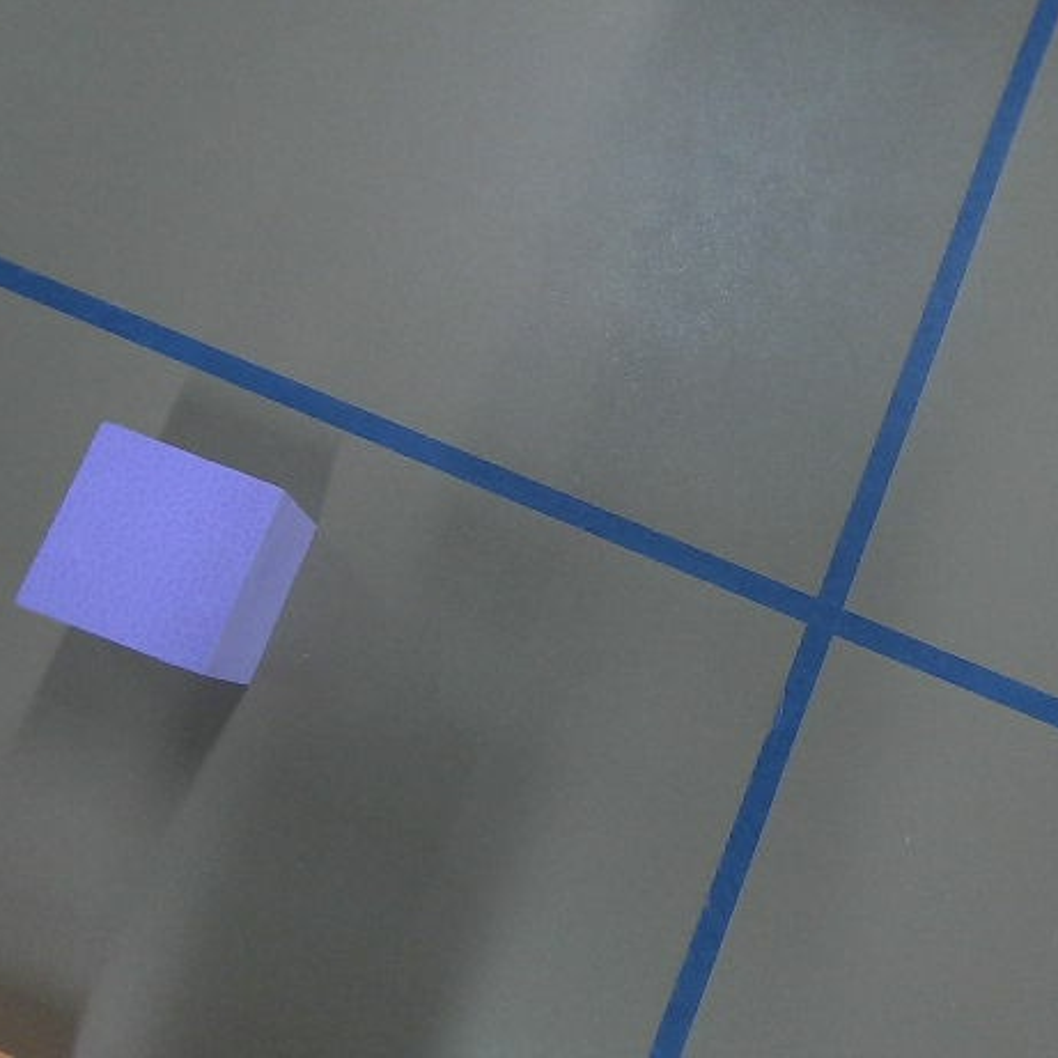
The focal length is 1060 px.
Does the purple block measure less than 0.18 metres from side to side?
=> yep
